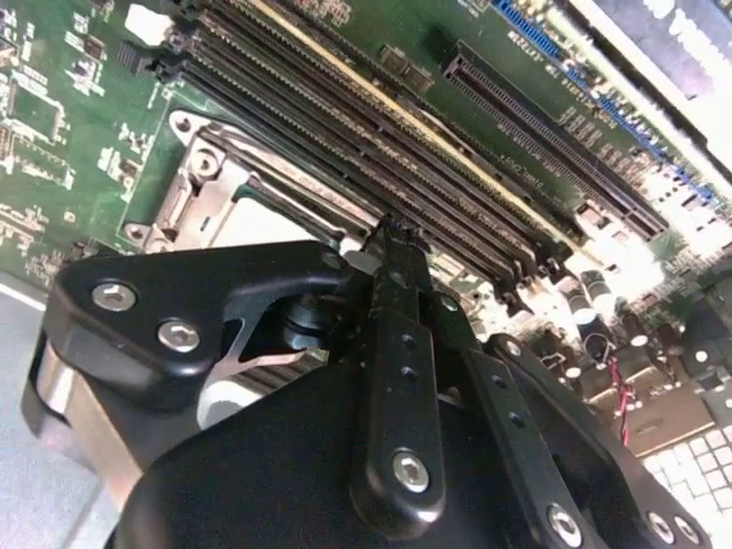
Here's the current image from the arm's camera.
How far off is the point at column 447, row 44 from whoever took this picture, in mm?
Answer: 128 mm.
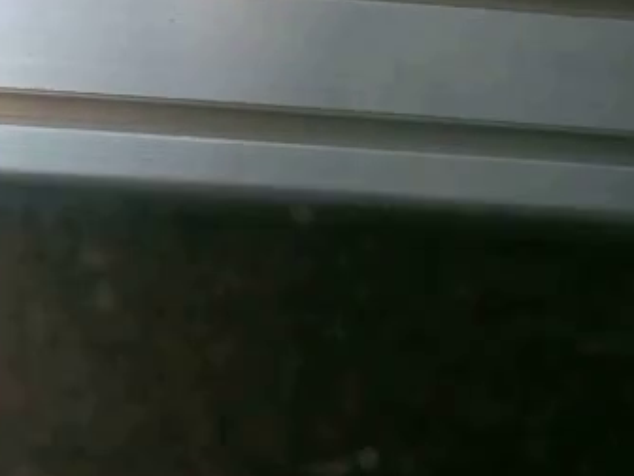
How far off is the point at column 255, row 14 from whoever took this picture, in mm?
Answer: 198 mm.
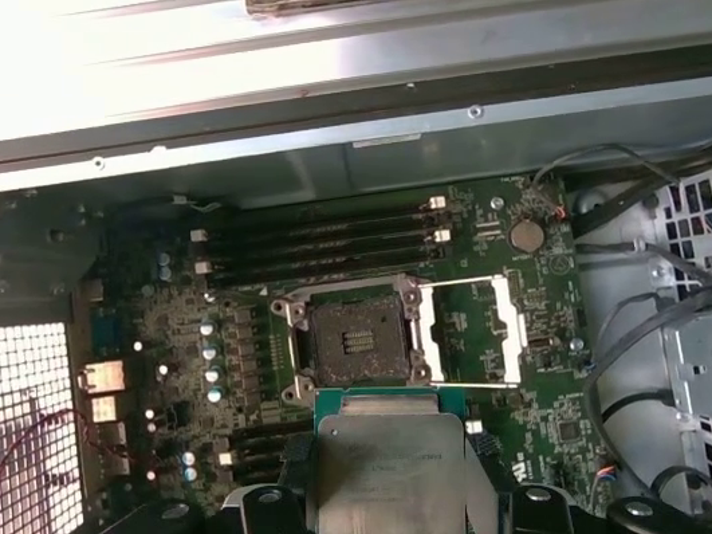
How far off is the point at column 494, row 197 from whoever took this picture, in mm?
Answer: 337 mm.
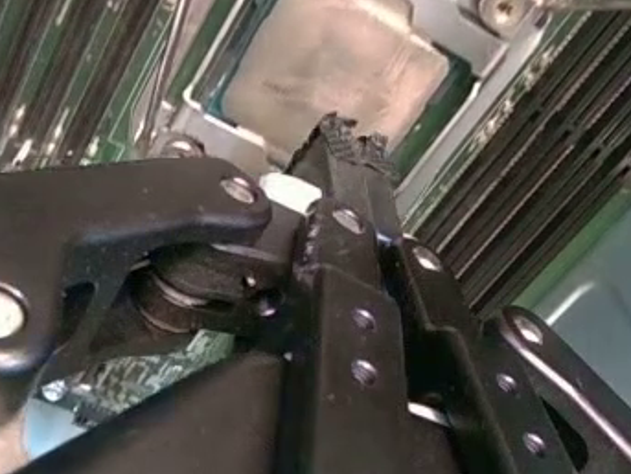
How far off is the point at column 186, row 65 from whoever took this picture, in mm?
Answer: 170 mm.
